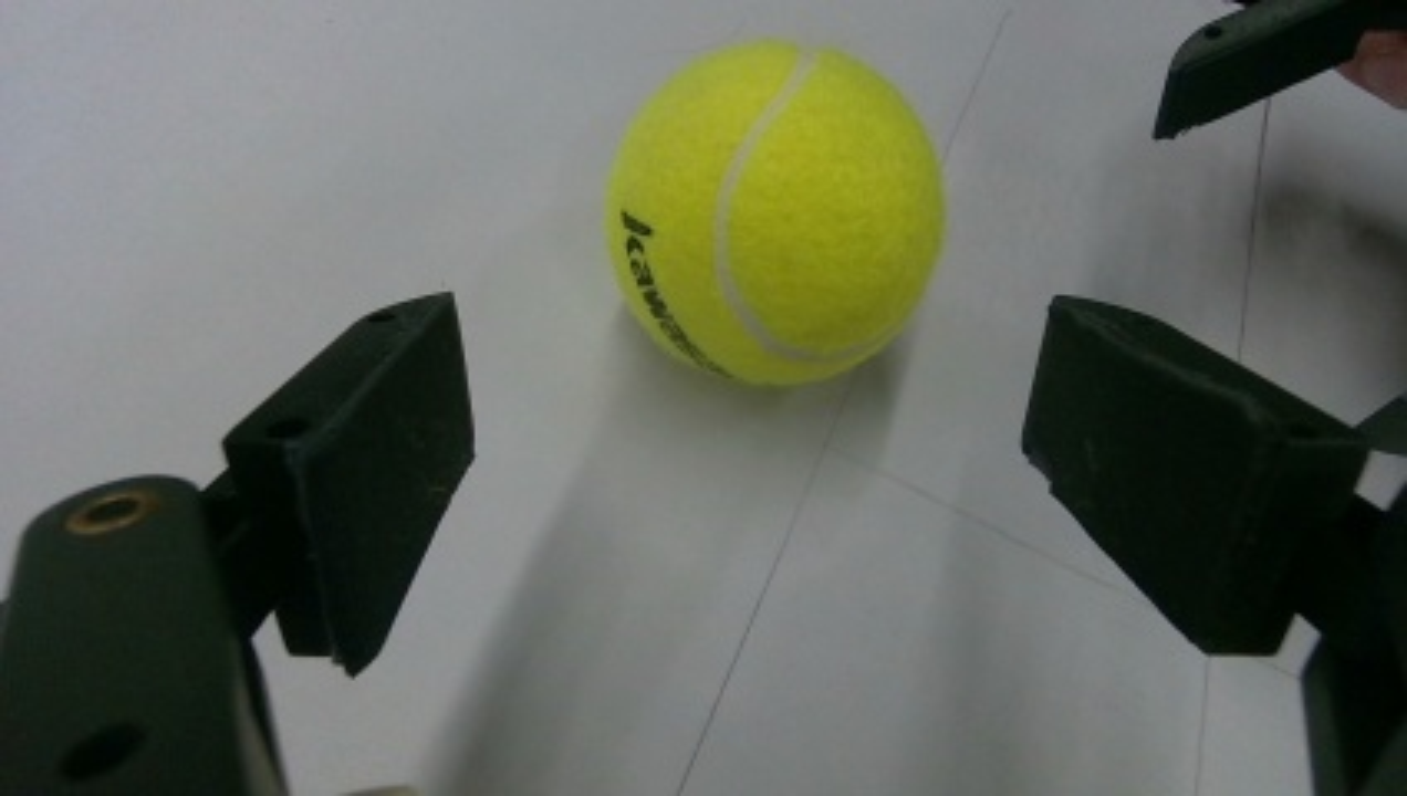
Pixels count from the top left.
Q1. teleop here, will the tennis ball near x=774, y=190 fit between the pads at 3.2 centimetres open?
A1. No

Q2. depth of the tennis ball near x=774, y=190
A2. Maybe 0.115 metres.

